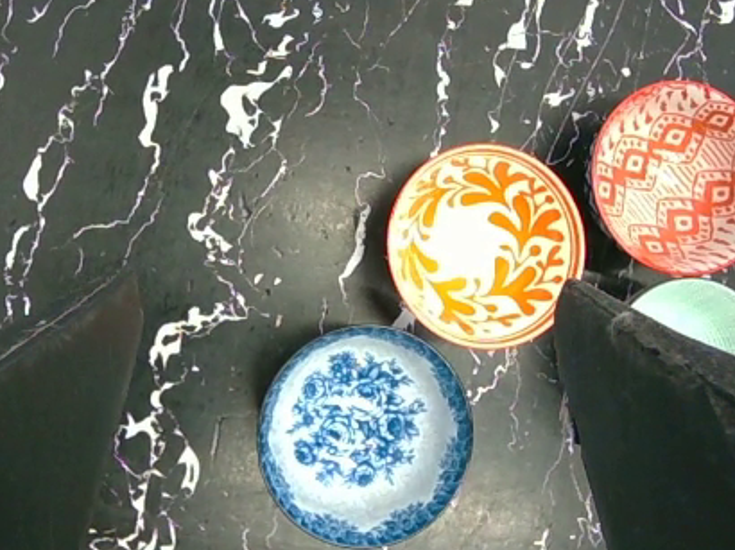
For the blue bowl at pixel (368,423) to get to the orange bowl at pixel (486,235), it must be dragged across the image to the right.
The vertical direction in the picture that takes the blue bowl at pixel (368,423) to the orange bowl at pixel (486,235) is up.
